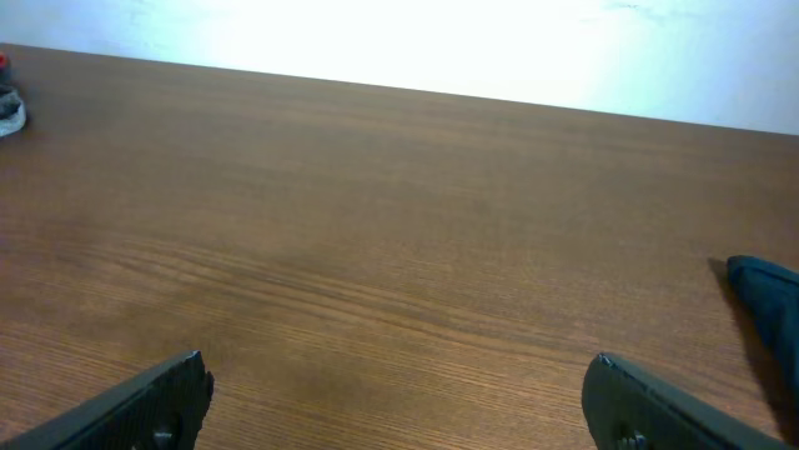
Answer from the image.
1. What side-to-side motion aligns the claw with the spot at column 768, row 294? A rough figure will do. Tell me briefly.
28 cm right, approximately.
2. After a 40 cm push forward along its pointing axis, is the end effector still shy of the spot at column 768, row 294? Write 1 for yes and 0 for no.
0
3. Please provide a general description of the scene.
The photo shows a mostly empty brown wood-grain surface with a bright, pale area beyond its far edge. A dark blue item that resembles fabric is partly visible at the right, and a small item with red, dark and light parts is cut off at the upper left. Two dark gripper fingers extend into view from the lower corners.
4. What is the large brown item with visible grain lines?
It is a wooden surface, apparently a tabletop.
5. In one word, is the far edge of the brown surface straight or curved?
Straight
